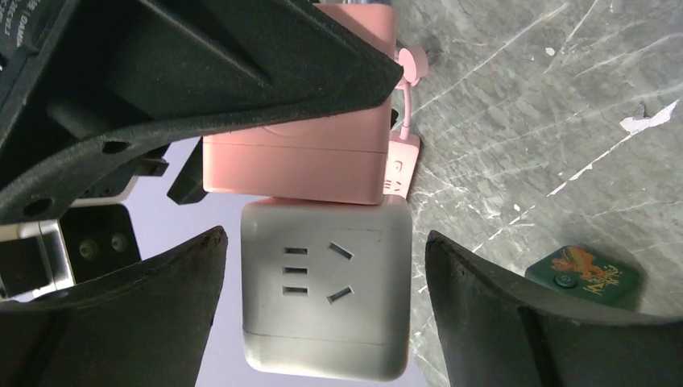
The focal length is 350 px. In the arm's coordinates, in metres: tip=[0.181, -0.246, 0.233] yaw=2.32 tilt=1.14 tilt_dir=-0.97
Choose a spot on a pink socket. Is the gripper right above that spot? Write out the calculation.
Pink socket: at (299, 161)
Spot straight below the gripper: (653, 125)
Error right in the picture ≈ 0.008 m, ignoring height (the point only appears left of the landing spot because of the viewpoint)
Error up in the picture ≈ 0.050 m, ignoring height (the point only appears below the landing spot because of the viewpoint)
Picture right, in the arm's axes = (cos(yaw), sin(yaw)) = (cos(2.32), sin(2.32)) = (-0.681, 0.732)
Picture up, in the arm's axes = (-sin(yaw), cos(yaw)) = (-0.732, -0.681)
Move = error right × picture right + error up × picture up = 0.008 × (-0.681, 0.732) + 0.050 × (-0.732, -0.681) = (-0.042, -0.028) m
New position = tip + move = (0.181, -0.246) + (-0.042, -0.028) = (0.139, -0.274) m
Distance to move = √((-0.042)² + (-0.028)²) = 0.050 m
Lined up (within 0.02 m)? 0.050 ≥ 0.02, so no
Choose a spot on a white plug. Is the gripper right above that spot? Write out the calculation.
White plug: at (326, 299)
Spot straight below the gripper: (653, 125)
Error right in the picture ≈ 0.037 m, ignoring height (the point only appears left of the landing spot because of the viewpoint)
Error up in the picture ≈ 0.016 m, ignoring height (the point only appears below the landing spot because of the viewpoint)
Picture right, in the arm's axes = (cos(yaw), sin(yaw)) = (cos(2.32), sin(2.32)) = (-0.681, 0.732)
Picture up, in the arm's axes = (-sin(yaw), cos(yaw)) = (-0.732, -0.681)
Move = error right × picture right + error up × picture up = 0.037 × (-0.681, 0.732) + 0.016 × (-0.732, -0.681) = (-0.037, 0.016) m
New position = tip + move = (0.181, -0.246) + (-0.037, 0.016) = (0.144, -0.230) m
Distance to move = √((-0.037)² + 0.016²) = 0.040 m
Lined up (within 0.02 m)? 0.040 ≥ 0.02, so no
